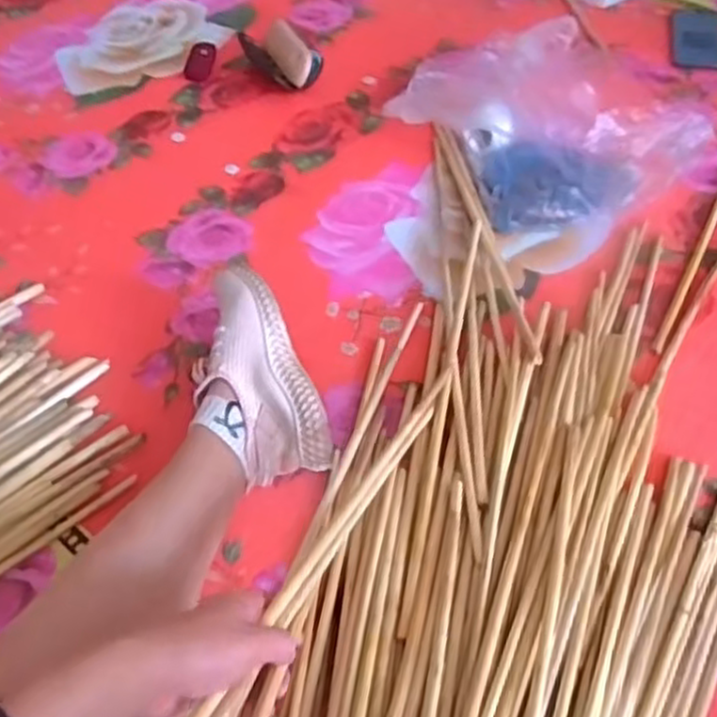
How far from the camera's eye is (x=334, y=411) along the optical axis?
780 mm

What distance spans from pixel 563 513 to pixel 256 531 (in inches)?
10.70

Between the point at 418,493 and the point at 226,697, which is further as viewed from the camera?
the point at 418,493

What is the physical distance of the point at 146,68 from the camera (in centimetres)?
125.8

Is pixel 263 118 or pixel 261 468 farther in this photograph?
pixel 263 118

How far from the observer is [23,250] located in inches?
37.18

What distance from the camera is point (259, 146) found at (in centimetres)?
108.2

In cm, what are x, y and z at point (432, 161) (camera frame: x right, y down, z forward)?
(9.4, -25.7, 104.8)

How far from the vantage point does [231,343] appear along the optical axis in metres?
0.719

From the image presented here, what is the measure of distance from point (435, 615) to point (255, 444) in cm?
22.2

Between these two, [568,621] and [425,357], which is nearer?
[568,621]

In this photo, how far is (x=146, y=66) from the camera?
4.148ft

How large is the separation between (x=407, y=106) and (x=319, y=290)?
0.345 metres

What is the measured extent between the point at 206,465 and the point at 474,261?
0.416 metres

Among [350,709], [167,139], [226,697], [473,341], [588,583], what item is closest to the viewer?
[226,697]

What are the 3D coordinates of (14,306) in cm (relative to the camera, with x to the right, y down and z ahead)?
(-40.1, -5.8, 84.3)

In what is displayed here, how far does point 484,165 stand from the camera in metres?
0.995

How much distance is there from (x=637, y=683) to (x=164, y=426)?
0.486 m

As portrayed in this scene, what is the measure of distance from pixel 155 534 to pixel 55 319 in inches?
14.97

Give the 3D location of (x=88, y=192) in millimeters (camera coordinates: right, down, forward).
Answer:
(-373, -223, 1026)

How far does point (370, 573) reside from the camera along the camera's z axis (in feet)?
1.992

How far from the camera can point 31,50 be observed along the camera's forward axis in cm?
129.7

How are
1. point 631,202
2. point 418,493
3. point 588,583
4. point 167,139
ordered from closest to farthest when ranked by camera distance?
point 588,583 → point 418,493 → point 631,202 → point 167,139
